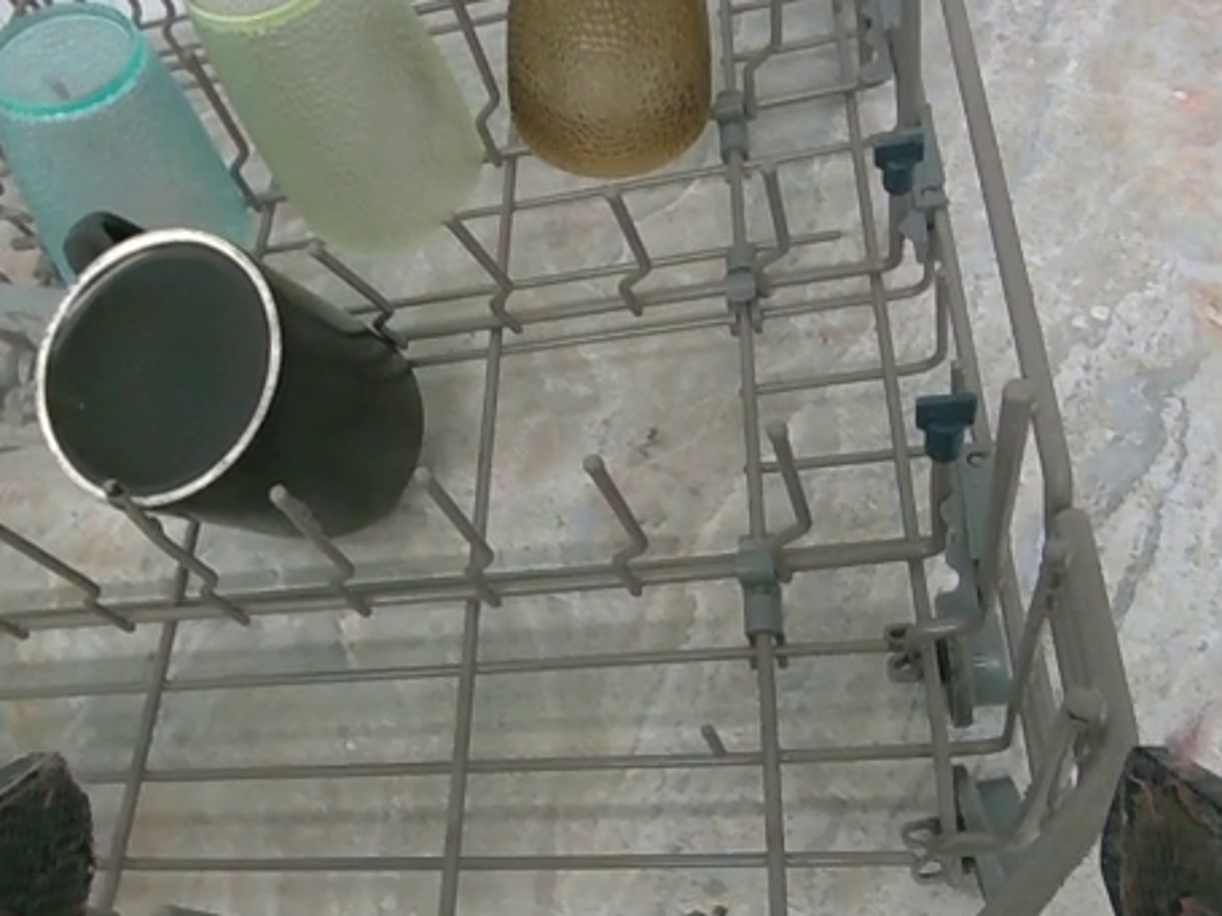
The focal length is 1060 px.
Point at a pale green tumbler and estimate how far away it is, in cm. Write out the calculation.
Location: (337, 81)
Endpoints: (241, 121), (412, 13)
Apparent size = sqrt((412 - 241)^2 + (121 - 13)^2) = 202 px
Actual size ≈ 6.7 cm
Distance = focal length * actual size / apparent size = 1060 * 6.7 / 202 = 35.2 cm
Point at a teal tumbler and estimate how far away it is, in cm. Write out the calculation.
Location: (98, 130)
Endpoints: (13, 180), (189, 107)
Apparent size = sqrt((189 - 13)^2 + (180 - 107)^2) = 191 px
Actual size ≈ 6.4 cm
Distance = focal length * actual size / apparent size = 1060 * 6.4 / 191 = 35.5 cm
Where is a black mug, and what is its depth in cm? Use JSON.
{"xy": [200, 382], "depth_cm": 28.7}
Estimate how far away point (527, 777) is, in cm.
32.7
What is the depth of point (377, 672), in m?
0.354
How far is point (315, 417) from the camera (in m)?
0.301
